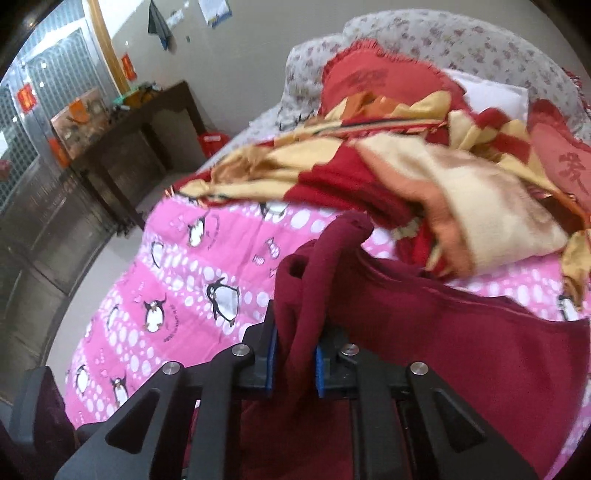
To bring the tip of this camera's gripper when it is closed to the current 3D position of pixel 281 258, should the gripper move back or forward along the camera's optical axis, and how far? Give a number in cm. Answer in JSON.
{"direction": "forward", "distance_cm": 10.1}

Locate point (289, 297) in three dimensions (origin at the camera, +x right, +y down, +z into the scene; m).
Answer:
(-0.003, 0.020, 0.091)

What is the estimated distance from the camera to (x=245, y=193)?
276mm

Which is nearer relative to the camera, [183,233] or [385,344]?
[385,344]

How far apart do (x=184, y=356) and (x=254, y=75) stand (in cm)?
132.7

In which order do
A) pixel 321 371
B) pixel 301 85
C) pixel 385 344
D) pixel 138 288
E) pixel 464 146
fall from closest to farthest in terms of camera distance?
pixel 321 371
pixel 385 344
pixel 464 146
pixel 138 288
pixel 301 85

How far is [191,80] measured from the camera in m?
1.13

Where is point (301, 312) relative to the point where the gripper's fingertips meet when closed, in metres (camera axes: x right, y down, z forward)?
(0.001, -0.012, -0.044)

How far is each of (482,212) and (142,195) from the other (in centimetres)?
251.9

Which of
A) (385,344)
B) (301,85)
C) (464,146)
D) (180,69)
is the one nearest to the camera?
(385,344)

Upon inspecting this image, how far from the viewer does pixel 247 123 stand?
128.9 centimetres

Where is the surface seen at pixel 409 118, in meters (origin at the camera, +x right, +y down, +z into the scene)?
(0.176, -0.201, 0.279)

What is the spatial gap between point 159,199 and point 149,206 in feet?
0.39

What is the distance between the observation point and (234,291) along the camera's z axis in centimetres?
23.3

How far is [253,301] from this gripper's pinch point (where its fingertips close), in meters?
0.10

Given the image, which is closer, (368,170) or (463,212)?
(463,212)

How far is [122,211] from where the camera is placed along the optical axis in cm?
164.2

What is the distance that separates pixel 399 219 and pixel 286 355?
168 millimetres

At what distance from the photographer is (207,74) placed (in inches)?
41.60

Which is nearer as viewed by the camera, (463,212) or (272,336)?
(272,336)

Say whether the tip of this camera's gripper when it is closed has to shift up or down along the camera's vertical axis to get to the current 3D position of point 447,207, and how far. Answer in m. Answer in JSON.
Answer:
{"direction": "up", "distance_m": 0.071}

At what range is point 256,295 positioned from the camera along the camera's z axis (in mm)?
220

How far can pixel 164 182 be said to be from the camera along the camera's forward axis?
1938 mm

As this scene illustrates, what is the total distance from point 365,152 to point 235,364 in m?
0.26

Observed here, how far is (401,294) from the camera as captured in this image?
151 mm

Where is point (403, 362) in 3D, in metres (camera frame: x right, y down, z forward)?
(0.074, 0.079, 0.130)

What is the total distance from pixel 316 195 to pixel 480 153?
0.26m
